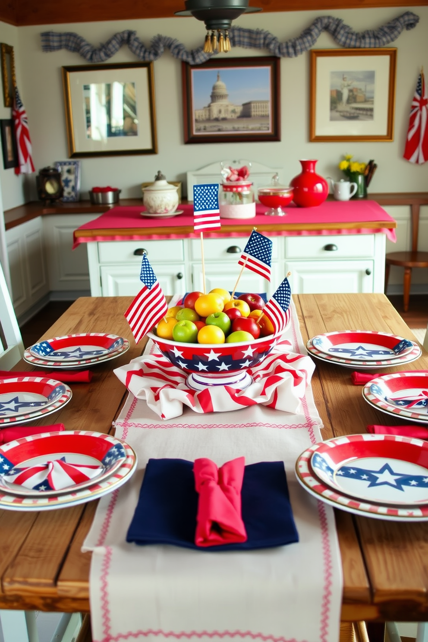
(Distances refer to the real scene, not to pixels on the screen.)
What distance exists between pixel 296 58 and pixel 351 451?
4.52m

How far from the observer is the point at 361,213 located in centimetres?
357

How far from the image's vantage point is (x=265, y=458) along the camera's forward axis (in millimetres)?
1119

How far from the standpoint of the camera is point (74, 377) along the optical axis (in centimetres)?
150

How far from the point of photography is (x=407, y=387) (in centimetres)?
141

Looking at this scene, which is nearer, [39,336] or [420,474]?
[420,474]

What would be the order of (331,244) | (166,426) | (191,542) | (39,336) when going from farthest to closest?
1. (39,336)
2. (331,244)
3. (166,426)
4. (191,542)

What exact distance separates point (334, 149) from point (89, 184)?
6.72 ft

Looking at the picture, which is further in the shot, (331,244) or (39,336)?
(39,336)

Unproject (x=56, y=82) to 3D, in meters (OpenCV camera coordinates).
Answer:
(-1.28, -1.94, 5.16)

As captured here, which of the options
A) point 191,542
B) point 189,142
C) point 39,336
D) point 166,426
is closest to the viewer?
point 191,542

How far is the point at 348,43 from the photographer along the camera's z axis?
487cm

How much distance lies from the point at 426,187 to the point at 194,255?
2.71 meters

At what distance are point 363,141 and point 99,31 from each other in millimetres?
2274

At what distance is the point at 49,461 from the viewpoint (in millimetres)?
1069

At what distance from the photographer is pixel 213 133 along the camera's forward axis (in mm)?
5180

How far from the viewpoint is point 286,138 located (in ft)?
17.0

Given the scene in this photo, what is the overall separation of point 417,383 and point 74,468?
787mm

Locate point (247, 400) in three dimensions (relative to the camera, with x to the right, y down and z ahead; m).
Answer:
(0.07, 0.17, 1.33)

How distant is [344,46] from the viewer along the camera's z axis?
492cm

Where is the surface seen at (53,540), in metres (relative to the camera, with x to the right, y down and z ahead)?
(-0.23, 0.31, 0.90)

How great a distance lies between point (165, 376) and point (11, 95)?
4.22m

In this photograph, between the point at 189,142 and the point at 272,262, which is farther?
the point at 189,142
